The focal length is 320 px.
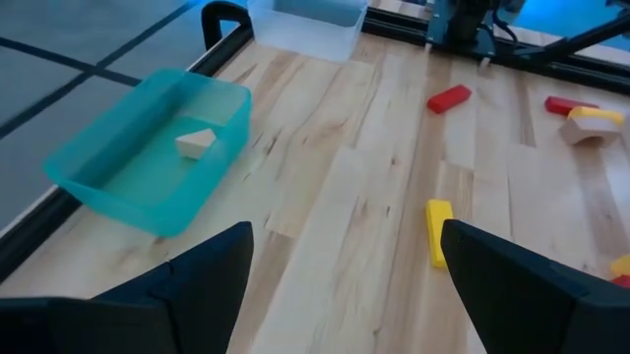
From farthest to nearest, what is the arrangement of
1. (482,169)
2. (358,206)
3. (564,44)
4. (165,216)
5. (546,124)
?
(564,44), (546,124), (482,169), (358,206), (165,216)

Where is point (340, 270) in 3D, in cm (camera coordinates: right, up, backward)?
(2.1, -8.8, -31.0)

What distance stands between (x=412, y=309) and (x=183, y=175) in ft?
0.922

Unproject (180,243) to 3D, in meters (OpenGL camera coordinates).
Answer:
(-0.136, -0.062, -0.314)

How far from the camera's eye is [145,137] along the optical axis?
0.385 m

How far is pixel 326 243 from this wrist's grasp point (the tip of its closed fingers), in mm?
224

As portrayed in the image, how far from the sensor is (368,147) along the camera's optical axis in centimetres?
42.3

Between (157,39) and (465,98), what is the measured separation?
2207 millimetres

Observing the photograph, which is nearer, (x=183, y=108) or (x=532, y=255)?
(x=532, y=255)

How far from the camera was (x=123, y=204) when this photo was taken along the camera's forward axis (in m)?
0.265

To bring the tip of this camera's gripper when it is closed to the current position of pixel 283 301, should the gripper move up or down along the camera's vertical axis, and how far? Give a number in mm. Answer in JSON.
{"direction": "down", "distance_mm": 90}

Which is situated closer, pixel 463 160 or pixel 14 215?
pixel 463 160

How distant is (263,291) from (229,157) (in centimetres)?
15.7

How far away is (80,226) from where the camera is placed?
1.035 ft

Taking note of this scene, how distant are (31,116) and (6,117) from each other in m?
0.103

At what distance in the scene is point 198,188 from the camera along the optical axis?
31.5 centimetres

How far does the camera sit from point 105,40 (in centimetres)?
203.6

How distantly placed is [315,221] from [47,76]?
2.170 m

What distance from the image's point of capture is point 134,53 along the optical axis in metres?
1.973

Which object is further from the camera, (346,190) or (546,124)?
(546,124)

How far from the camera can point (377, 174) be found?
15.49 inches

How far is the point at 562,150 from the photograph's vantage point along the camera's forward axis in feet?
1.484

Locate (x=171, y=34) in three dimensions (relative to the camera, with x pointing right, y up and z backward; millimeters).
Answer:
(-991, 988, -2144)

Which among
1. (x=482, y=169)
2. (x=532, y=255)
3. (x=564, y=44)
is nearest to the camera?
(x=532, y=255)

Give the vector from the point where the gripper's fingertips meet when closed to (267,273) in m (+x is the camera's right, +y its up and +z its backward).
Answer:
(-0.058, -0.070, -0.193)

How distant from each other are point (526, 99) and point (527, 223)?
0.265 m

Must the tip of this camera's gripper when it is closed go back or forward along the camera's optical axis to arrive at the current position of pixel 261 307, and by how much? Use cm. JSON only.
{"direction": "forward", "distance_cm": 17.3}
